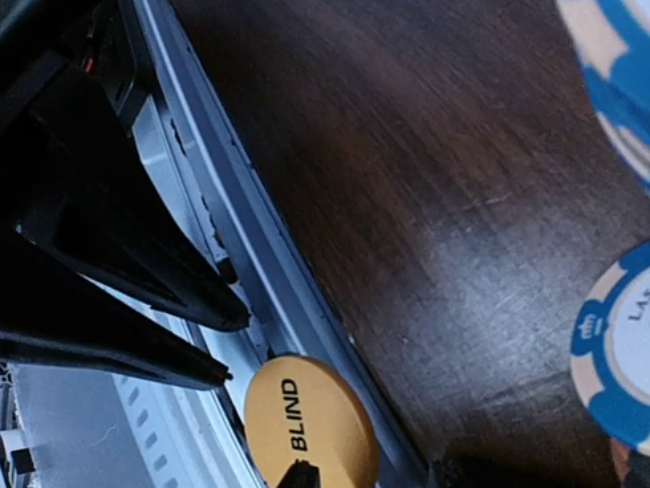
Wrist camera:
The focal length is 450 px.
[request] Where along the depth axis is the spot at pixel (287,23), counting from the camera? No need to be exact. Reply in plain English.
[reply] The distance between the lens and the spot at pixel (287,23) is 13 cm.
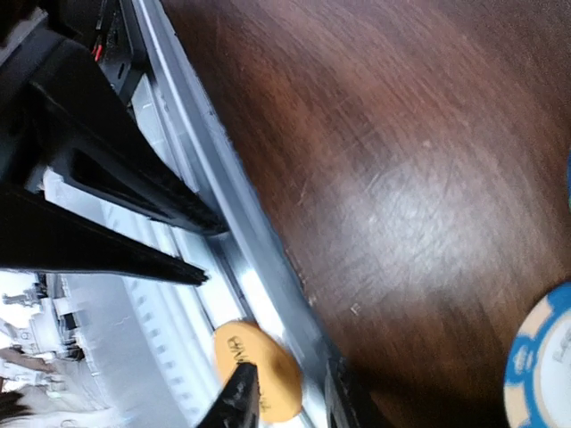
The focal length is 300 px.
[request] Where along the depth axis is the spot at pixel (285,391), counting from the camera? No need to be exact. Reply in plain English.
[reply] The distance between the lens and the spot at pixel (285,391) is 9 cm.
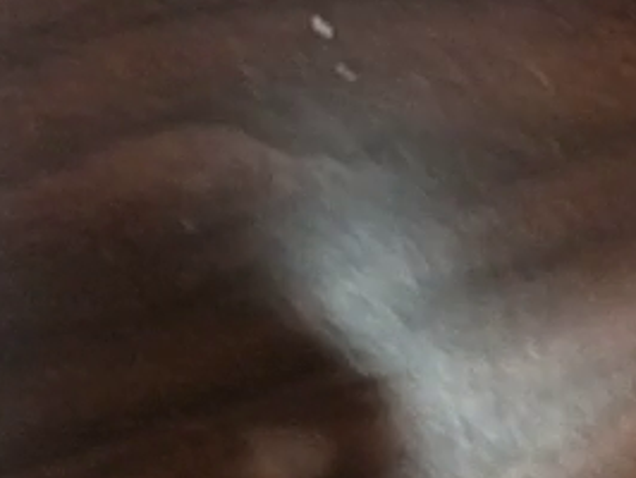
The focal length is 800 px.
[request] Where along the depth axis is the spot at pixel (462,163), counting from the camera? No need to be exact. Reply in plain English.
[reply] The distance between the lens and the spot at pixel (462,163) is 11 cm.
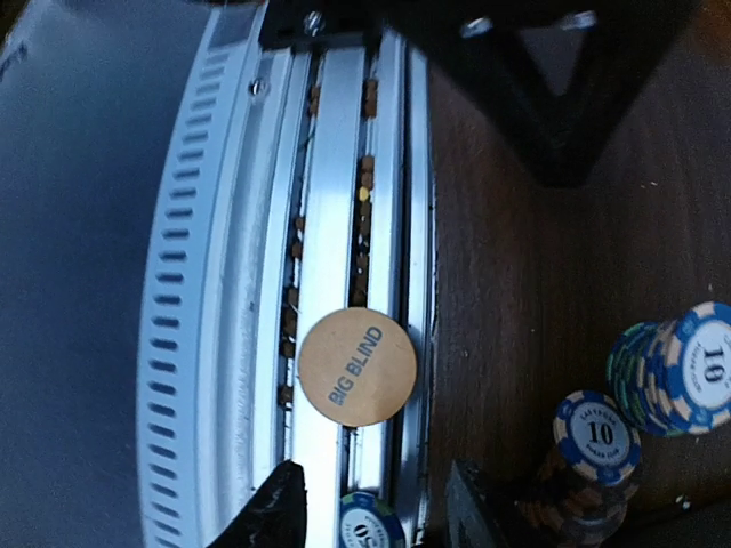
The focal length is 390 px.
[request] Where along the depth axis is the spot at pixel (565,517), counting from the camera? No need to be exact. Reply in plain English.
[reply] The distance between the lens and the spot at pixel (565,517) is 10 cm.
